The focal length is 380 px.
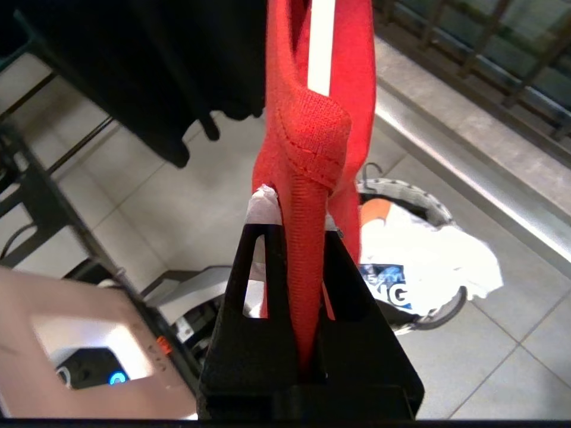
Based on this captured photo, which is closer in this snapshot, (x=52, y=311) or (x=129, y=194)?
(x=52, y=311)

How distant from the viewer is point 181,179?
1.369 m

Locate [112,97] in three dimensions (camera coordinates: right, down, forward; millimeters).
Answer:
(-238, -160, 510)

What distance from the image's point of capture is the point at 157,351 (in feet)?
1.301

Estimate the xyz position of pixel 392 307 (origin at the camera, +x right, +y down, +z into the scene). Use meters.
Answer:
(0.218, 0.194, 0.823)

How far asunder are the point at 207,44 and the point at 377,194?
504mm

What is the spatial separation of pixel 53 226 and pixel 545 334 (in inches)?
44.95

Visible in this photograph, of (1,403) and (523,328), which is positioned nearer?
(1,403)

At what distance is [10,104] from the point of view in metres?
1.529

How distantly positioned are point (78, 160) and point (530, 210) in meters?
1.513

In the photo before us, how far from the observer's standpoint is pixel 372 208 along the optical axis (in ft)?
2.918

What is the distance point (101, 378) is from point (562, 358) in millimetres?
1080

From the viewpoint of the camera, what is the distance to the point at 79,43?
1.471ft

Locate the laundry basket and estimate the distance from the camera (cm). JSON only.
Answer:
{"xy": [408, 192], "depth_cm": 89.3}

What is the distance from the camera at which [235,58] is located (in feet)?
2.117

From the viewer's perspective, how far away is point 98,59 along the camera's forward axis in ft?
1.549

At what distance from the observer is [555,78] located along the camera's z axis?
0.833m

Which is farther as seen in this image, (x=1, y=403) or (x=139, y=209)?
(x=139, y=209)
